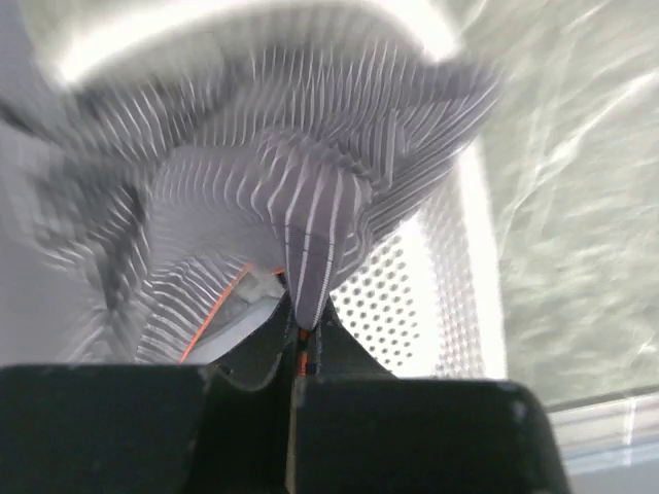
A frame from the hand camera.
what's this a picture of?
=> a close-up of a dark gripper holding striped fabric over a white basket with holes in it.
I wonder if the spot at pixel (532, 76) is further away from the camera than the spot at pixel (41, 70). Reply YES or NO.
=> YES.
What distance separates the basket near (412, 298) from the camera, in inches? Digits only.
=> 13.9
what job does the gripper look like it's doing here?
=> it seems to be moving a striped piece of cloth into or out of a basket.
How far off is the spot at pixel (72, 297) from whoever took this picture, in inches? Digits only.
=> 11.5
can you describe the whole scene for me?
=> a dark gripper at the bottom of the view is pinching a piece of dark grey or navy fabric with thin light stripes. behind it is a white basket with small holes in it, with more of the cloth draped around. the basket sits by a greyish-green surface with pale marbled streaks, and parts of the picture are blurry.
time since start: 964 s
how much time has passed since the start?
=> 964 seconds
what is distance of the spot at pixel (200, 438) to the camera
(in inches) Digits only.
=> 1.4
